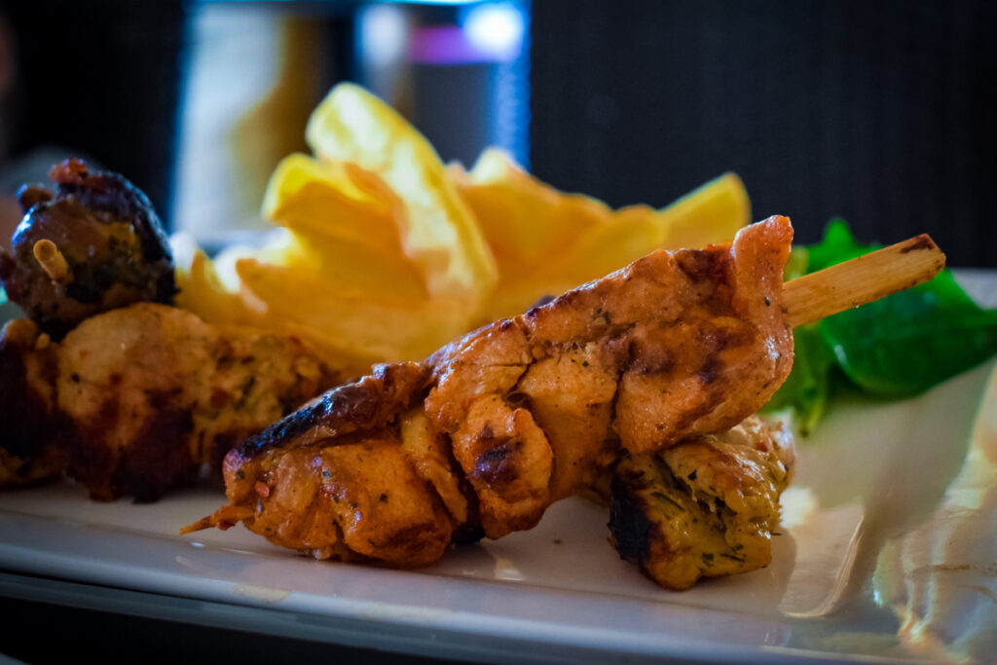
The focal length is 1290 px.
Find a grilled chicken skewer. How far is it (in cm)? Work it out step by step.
Pixel: (525, 409)
Endpoints: (190, 529), (938, 265)
Size in the image = √((938 − 190)² + (529 − 265)²) = 793 px
Real size ≈ 15.6 cm
Depth = focal length × real size ÷ size in the image = 1290 × 15.6 ÷ 793 = 25.4 cm
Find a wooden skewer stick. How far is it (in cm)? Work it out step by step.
Pixel: (863, 279)
Endpoints: (787, 307), (941, 251)
Size in the image = √((941 − 787)² + (307 − 251)²) = 164 px
Real size ≈ 3.3 cm
Depth = focal length × real size ÷ size in the image = 1290 × 3.3 ÷ 164 = 26.0 cm
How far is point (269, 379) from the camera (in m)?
0.312
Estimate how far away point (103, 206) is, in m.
0.305
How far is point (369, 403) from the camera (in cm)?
25.7
